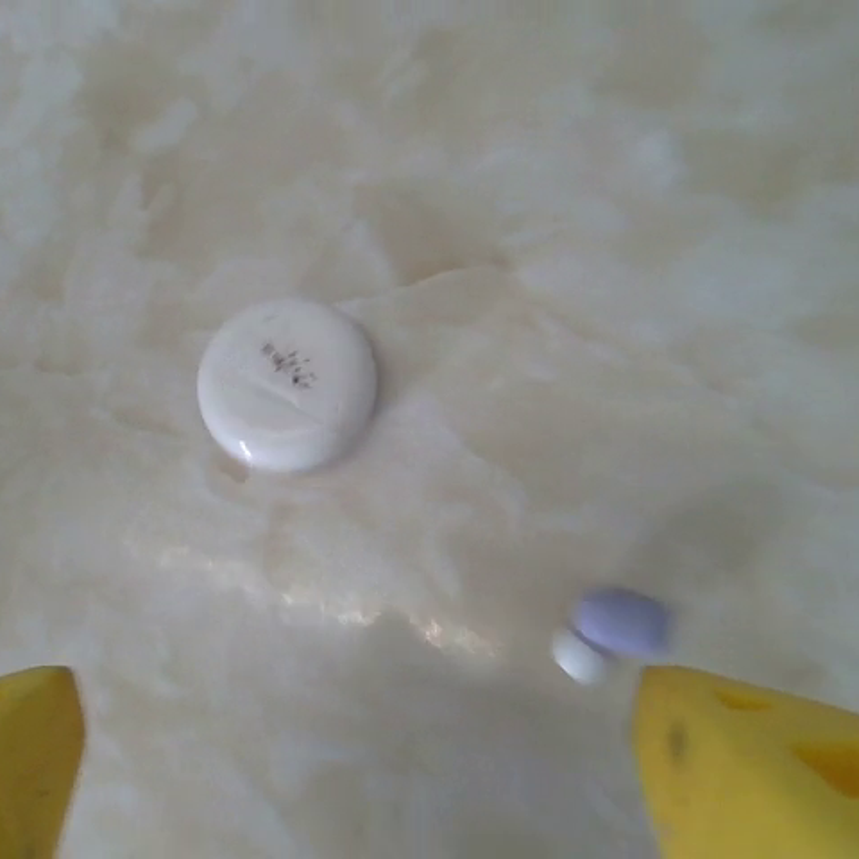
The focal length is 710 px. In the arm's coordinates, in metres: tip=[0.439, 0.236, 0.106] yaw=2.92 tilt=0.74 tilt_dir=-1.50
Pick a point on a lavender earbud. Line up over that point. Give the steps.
Lavender earbud: at (609, 627)
Going straight down, the gripper lands at: (449, 660)
Error right in the picture ~ 0.039 m
Error up in the picture ~ 0.009 m
Picture right, in the arm's axes = (cos(yaw), sin(yaw)) = (cos(2.92), sin(2.92)) = (-0.976, 0.220)
Picture up, in the arm's axes = (-sin(yaw), cos(yaw)) = (-0.220, -0.976)
Move = error right * picture right + error up * picture up = 0.039 * (-0.976, 0.220) + 0.009 * (-0.220, -0.976) = (-0.040, 0.000) m
Target = tip + move = (0.439, 0.236) + (-0.040, 0.000) = (0.399, 0.236) m
Distance to move = sqrt((-0.040)**2 + 0.000**2) = 0.040 m
Lined up already (within 0.02 m)? 0.040 >= 0.02, so no
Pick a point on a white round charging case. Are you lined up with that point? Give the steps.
White round charging case: at (289, 383)
Going straight down, the gripper lands at: (449, 660)
Error right in the picture ~ -0.038 m
Error up in the picture ~ 0.071 m
Picture right, in the arm's axes = (cos(yaw), sin(yaw)) = (cos(2.92), sin(2.92)) = (-0.976, 0.220)
Picture up, in the arm's axes = (-sin(yaw), cos(yaw)) = (-0.220, -0.976)
Move = error right * picture right + error up * picture up = -0.038 * (-0.976, 0.220) + 0.071 * (-0.220, -0.976) = (0.021, -0.078) m
Target = tip + move = (0.439, 0.236) + (0.021, -0.078) = (0.460, 0.158) m
Distance to move = sqrt(0.021**2 + (-0.078)**2) = 0.081 m
Lined up (within 0.02 m)? 0.081 >= 0.02, so no
